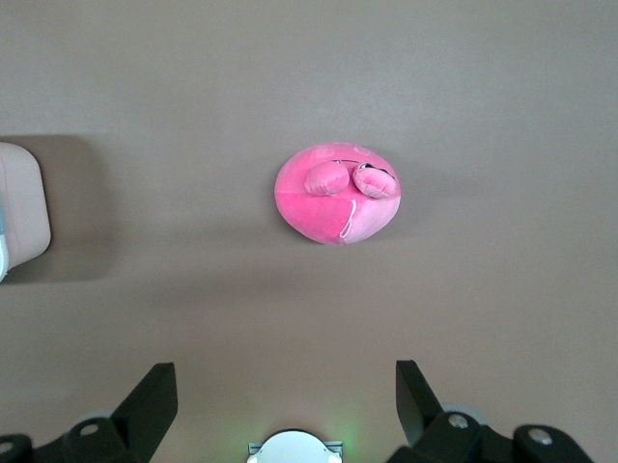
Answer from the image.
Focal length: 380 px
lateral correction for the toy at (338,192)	right
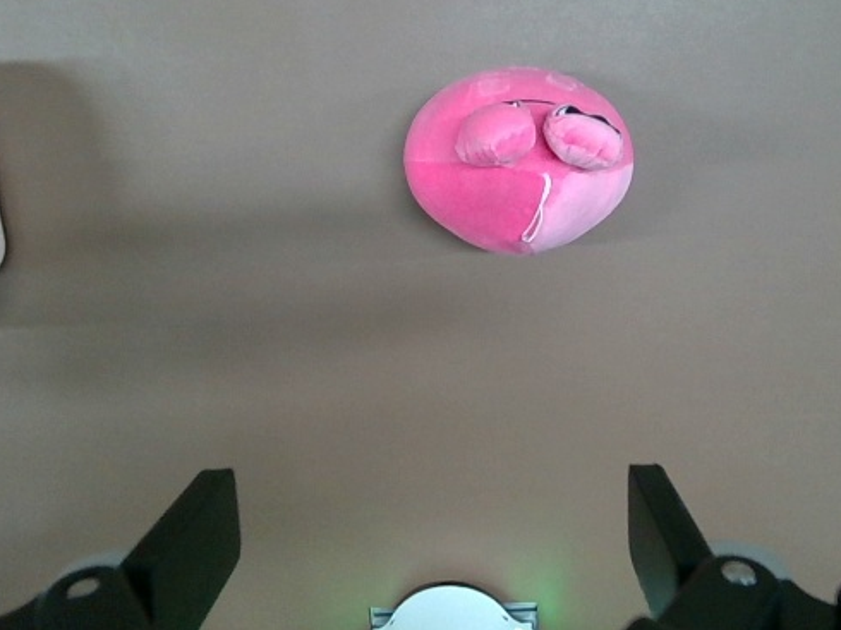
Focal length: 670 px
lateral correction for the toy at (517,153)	right
